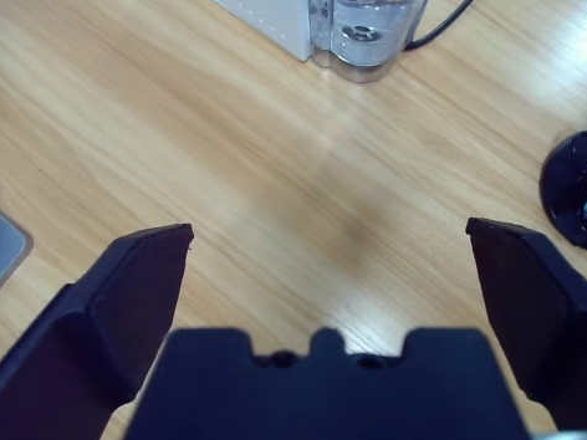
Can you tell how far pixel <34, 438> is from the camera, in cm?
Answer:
6.5
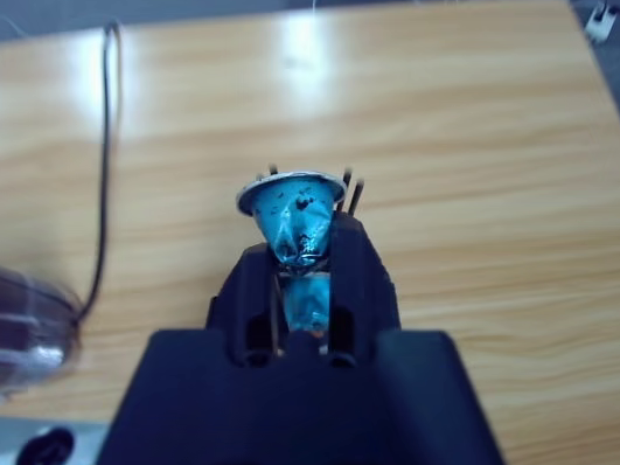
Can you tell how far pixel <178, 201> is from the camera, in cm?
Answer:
36.8
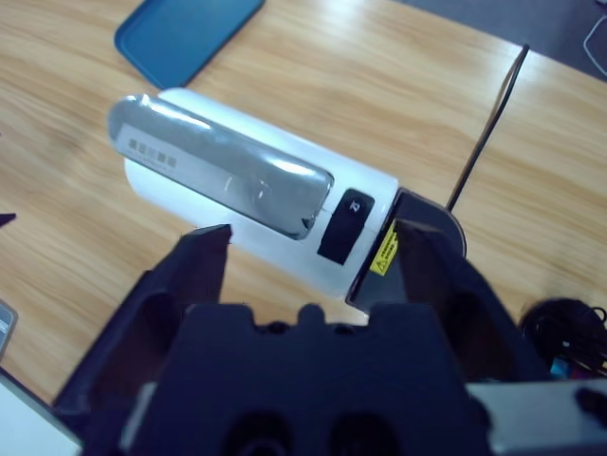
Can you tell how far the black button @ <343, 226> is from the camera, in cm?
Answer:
17.9
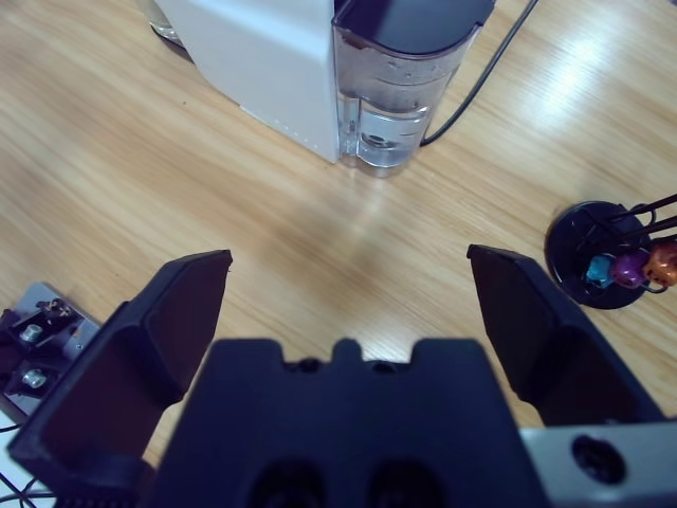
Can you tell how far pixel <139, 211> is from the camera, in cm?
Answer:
33.2
